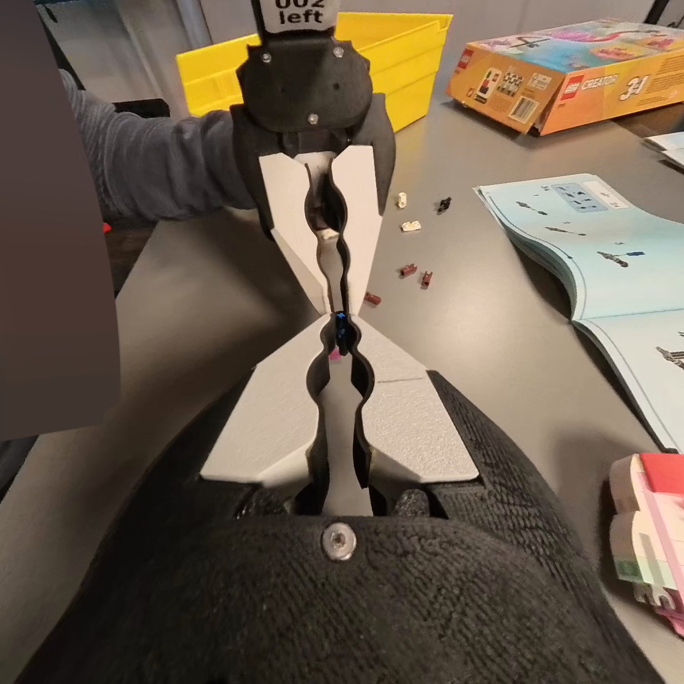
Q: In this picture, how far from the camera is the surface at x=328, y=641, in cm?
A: About 4.0 cm from the camera.
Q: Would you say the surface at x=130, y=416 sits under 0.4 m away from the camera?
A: yes
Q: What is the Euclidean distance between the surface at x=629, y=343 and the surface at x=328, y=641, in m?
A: It's about 0.233 m.
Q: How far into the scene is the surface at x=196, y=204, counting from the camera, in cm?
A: It's 30.3 cm away.
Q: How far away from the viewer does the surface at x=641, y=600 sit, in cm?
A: Depth: 11.1 cm.
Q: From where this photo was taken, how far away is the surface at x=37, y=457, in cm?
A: It's roughly 17.5 cm from the lens.
